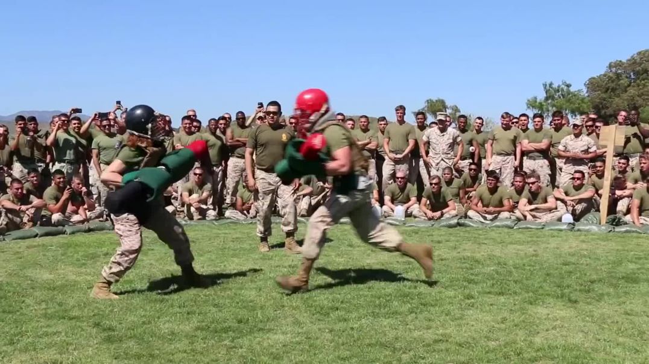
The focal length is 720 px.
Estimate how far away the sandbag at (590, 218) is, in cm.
1194.5
